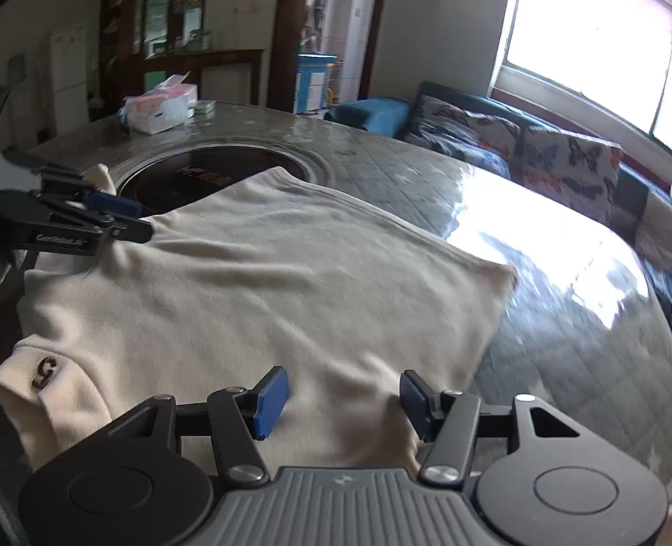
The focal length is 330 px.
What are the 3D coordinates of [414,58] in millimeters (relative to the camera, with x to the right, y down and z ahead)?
(489, -1379, 1762)

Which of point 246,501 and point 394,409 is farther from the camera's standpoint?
point 394,409

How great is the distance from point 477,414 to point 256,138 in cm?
51.9

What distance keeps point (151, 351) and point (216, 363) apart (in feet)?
0.14

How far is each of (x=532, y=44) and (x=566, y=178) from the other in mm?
1379

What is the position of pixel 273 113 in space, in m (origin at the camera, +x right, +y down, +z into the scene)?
(-0.135, -0.343, 0.649)

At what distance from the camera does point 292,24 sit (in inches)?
79.98

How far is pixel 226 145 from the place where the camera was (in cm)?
47.0

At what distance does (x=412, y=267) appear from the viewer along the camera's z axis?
26.1 cm

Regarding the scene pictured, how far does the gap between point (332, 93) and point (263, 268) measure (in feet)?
14.09

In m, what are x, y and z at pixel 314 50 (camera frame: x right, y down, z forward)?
(-0.272, -2.713, 3.374)

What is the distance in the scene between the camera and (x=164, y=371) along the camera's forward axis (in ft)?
0.53

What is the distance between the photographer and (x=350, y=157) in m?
0.46

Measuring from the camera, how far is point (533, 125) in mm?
1537

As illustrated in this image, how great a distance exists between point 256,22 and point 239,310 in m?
2.77

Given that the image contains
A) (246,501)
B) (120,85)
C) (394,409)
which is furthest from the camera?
(120,85)

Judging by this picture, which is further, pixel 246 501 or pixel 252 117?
pixel 252 117

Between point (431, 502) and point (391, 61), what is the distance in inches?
91.14

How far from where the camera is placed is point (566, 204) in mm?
1462

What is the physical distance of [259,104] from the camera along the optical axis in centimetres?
243.0

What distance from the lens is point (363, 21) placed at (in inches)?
137.84

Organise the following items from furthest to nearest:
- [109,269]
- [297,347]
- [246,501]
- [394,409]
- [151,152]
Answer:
[151,152]
[109,269]
[297,347]
[394,409]
[246,501]

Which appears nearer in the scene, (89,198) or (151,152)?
(89,198)
